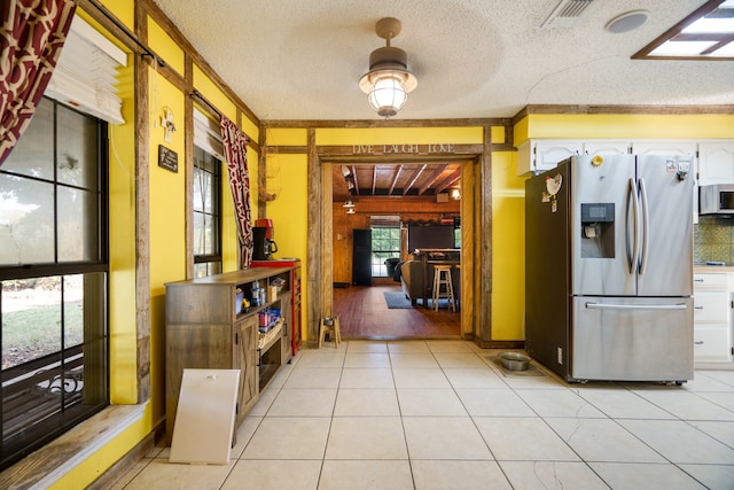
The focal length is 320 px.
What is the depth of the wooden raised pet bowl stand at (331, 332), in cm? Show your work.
Edges: (336, 316), (336, 347)
Real size: about 37.7 cm
Apparent size = 347 - 316 = 31 px
Distance from the camera = focal length * real size / apparent size = 320 * 37.7 / 31 = 389.2 cm
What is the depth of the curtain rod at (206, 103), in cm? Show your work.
Edges: (191, 92), (222, 115)
Real size: about 30.1 cm
Apparent size = sqrt((222 - 191)^2 + (115 - 92)^2) = 39 px
Distance from the camera = focal length * real size / apparent size = 320 * 30.1 / 39 = 247.0 cm
